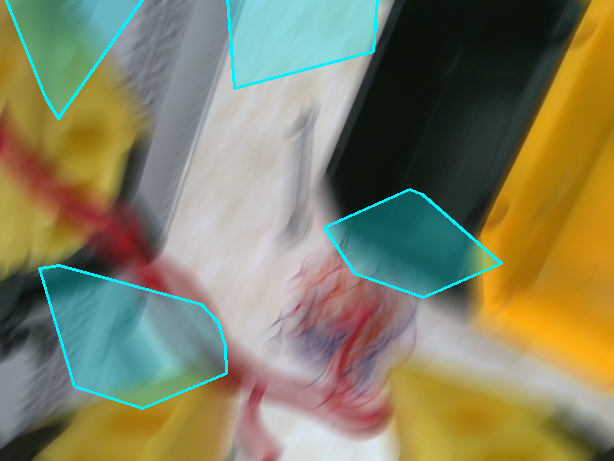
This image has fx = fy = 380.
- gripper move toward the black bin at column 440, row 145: right 10.4 cm, up 0.8 cm and forward 22.3 cm
